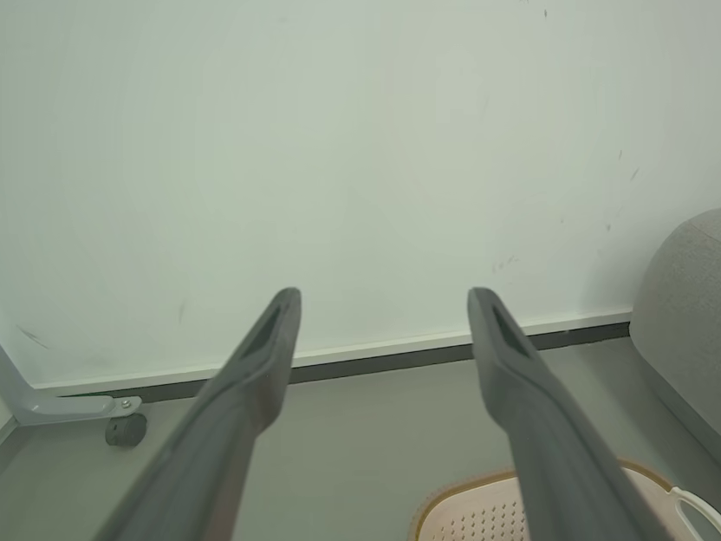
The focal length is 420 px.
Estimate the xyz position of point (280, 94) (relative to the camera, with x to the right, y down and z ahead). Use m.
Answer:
(-0.110, -0.245, 0.595)

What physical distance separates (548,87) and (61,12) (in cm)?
66.5

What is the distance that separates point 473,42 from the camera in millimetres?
582

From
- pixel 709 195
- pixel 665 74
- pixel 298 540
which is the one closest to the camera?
pixel 298 540

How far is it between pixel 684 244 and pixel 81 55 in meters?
0.859

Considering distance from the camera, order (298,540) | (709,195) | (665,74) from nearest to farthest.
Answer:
(298,540)
(665,74)
(709,195)

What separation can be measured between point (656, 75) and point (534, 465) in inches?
30.06

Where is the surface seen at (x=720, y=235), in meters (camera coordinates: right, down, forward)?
(0.477, -0.047, 0.515)

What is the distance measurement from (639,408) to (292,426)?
1.940ft

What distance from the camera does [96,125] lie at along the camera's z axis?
595 millimetres

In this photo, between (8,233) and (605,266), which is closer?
(8,233)

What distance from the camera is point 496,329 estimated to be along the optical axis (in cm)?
9.5

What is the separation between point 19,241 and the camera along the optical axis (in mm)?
653

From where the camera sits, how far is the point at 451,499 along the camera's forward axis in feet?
1.436

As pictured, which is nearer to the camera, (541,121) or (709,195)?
(541,121)

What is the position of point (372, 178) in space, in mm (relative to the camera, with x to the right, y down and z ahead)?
(20, -143, 652)

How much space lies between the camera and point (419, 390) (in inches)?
29.89

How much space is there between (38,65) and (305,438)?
2.162 feet

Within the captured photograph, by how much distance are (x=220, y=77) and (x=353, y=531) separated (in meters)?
0.643

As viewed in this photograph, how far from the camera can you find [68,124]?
59.2 cm

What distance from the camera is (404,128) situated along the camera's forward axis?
62.5cm

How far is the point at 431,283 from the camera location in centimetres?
73.6
